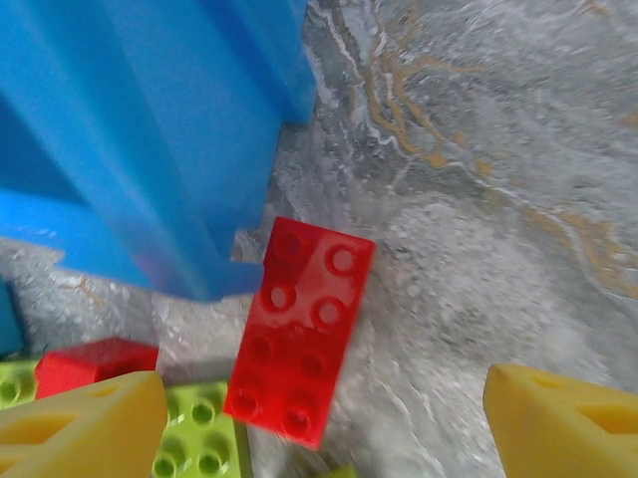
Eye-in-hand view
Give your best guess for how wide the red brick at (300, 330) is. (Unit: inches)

Approx. 1.2 inches.

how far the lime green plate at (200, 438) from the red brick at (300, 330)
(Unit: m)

Approx. 0.054 meters.

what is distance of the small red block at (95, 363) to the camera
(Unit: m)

Approx. 0.117 meters.

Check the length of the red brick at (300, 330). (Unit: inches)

Approx. 2.5 inches.

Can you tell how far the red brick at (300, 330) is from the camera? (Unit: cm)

Approx. 11.6 centimeters.

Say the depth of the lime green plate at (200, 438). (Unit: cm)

Approx. 12.9 centimeters.

